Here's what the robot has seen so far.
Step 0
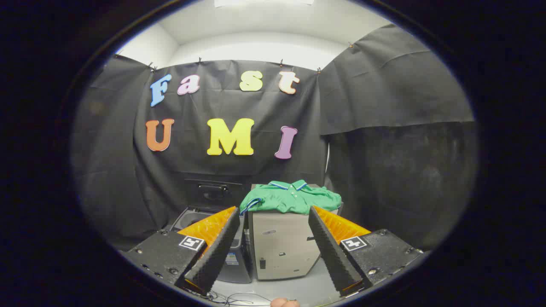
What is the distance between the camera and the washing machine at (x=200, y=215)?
~66.0 centimetres
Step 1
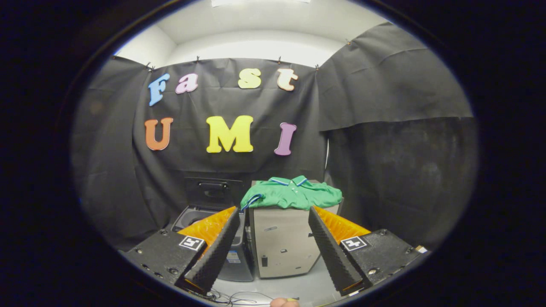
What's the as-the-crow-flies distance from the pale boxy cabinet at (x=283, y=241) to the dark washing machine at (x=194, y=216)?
~54.3 centimetres
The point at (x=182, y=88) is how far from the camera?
~84.2 centimetres
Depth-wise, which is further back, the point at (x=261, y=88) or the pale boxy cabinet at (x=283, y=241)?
The point at (x=261, y=88)
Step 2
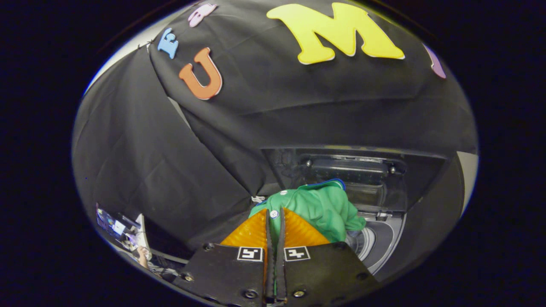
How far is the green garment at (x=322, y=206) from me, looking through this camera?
~13.5 centimetres
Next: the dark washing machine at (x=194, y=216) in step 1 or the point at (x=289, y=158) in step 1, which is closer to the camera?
The dark washing machine at (x=194, y=216) in step 1
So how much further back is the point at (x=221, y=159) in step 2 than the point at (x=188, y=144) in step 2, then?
~16.7 centimetres
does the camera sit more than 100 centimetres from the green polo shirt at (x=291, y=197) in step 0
No
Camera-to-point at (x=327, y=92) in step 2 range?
~40.2 centimetres
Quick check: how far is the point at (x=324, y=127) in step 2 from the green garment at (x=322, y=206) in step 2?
~45.4 centimetres
